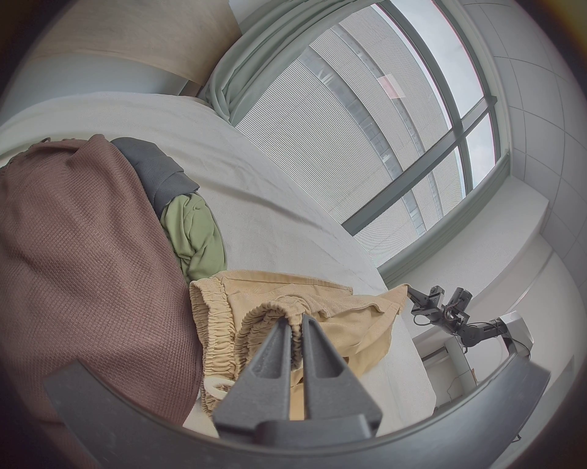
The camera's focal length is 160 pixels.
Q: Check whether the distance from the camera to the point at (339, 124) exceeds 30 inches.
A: Yes
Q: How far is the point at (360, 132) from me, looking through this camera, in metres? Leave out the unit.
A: 1.025
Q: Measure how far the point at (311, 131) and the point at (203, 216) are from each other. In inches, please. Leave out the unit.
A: 43.4
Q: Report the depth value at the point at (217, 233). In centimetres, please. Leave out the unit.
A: 20.3
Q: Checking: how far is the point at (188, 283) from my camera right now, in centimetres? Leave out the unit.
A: 14.5
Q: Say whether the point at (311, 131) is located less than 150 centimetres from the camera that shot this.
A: Yes
